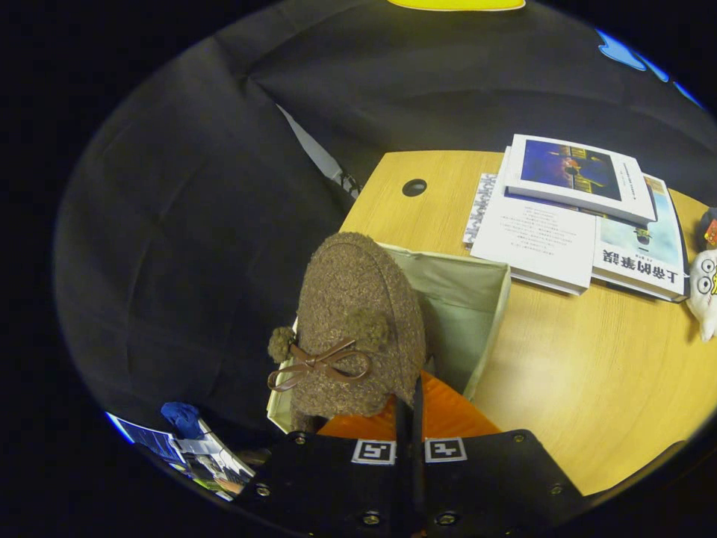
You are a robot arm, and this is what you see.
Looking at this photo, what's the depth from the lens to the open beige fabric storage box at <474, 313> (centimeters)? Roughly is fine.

about 31 centimeters

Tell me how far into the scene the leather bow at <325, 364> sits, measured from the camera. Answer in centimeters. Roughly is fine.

about 11 centimeters

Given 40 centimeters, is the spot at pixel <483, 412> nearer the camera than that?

yes

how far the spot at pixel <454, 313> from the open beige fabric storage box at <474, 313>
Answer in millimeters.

about 30 millimeters

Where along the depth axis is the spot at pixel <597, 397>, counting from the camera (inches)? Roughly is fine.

about 6 inches

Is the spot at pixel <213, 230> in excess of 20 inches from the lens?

yes

